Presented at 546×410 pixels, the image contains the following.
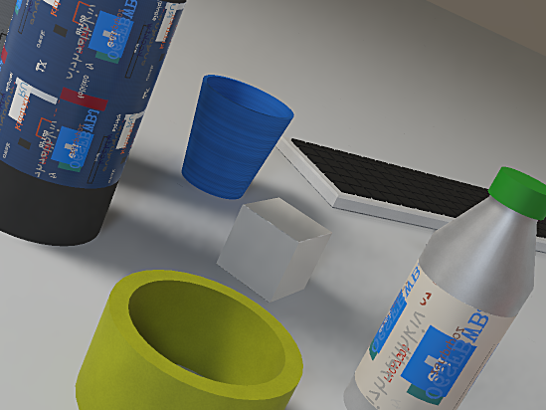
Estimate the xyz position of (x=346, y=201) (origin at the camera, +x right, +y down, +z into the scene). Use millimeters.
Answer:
(67, -3, 731)

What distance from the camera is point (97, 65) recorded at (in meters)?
0.418

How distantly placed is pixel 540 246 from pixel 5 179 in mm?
624

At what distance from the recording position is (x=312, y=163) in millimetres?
779

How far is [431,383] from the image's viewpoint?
1.337ft

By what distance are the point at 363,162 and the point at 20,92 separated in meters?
0.483

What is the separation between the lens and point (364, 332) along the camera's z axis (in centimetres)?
53.0

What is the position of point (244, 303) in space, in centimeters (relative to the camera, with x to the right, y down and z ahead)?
(-1.4, 4.9, 39.2)

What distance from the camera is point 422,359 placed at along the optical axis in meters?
0.405

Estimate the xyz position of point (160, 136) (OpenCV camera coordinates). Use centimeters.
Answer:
(-10.1, -6.1, 71.0)

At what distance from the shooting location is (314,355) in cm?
47.5

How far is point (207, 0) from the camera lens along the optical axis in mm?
1508

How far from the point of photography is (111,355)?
327 millimetres

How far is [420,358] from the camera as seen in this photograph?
406 millimetres
